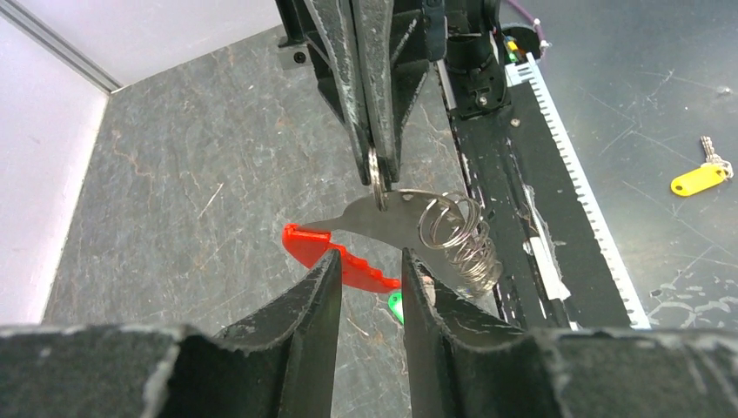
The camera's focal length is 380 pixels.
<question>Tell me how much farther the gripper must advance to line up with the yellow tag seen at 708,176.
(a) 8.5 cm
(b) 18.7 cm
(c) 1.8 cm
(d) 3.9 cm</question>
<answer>b</answer>
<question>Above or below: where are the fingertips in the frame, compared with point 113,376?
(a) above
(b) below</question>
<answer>a</answer>
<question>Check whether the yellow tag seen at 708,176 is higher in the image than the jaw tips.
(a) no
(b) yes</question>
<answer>b</answer>
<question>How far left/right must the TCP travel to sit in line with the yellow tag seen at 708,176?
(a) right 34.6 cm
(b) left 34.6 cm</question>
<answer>a</answer>
